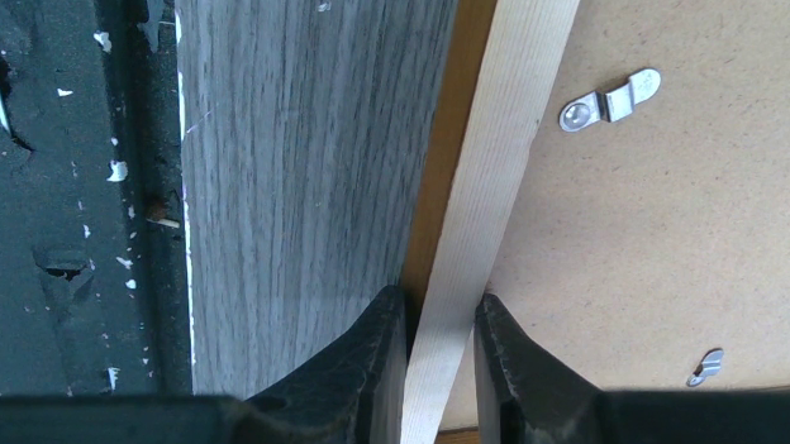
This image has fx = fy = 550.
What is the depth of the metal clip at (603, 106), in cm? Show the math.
Physical size ≈ 2.3 cm
Endpoints: (560, 126), (660, 81)
Apparent size = √((660 - 560)² + (126 - 81)²) = 110 px
Depth = focal length · physical size / apparent size = 550 · 2.3 / 110 = 11.5 cm
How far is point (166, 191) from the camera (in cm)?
11.9
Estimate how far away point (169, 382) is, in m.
0.16
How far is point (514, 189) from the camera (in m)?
0.12
